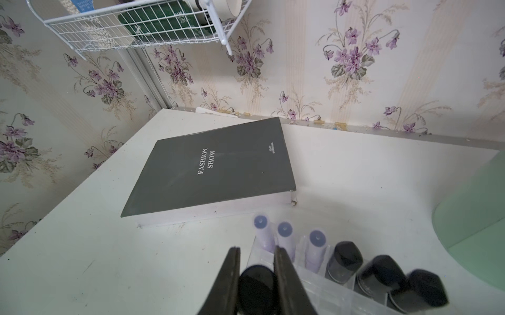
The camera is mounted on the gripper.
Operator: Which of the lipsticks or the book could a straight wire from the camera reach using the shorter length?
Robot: The lipsticks.
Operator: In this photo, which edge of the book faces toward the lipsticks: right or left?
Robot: Right.
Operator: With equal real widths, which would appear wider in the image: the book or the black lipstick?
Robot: The black lipstick.
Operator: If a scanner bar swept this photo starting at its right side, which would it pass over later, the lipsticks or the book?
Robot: The book.
